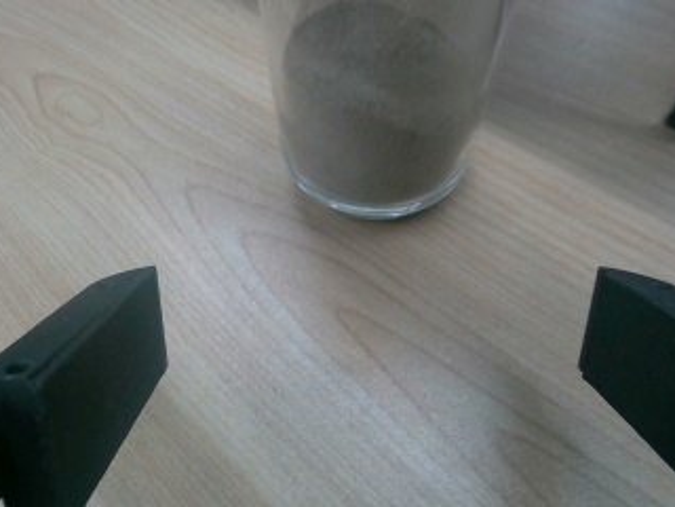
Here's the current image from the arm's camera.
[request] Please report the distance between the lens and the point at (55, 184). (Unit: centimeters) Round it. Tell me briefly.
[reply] The z-distance from the camera to the point at (55, 184) is 14 cm.
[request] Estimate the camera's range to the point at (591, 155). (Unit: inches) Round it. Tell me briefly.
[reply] The point at (591, 155) has a depth from the camera of 5 in.
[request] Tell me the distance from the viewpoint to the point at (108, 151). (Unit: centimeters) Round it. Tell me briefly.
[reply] The estimated depth of the point at (108, 151) from the camera is 14 cm.
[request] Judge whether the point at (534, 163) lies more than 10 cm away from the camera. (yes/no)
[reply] yes
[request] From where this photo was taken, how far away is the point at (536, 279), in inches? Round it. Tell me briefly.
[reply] The camera is separated from the point at (536, 279) by 5 in.
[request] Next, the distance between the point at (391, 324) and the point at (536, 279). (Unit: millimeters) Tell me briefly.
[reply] The distance separating the point at (391, 324) and the point at (536, 279) is roughly 39 mm.
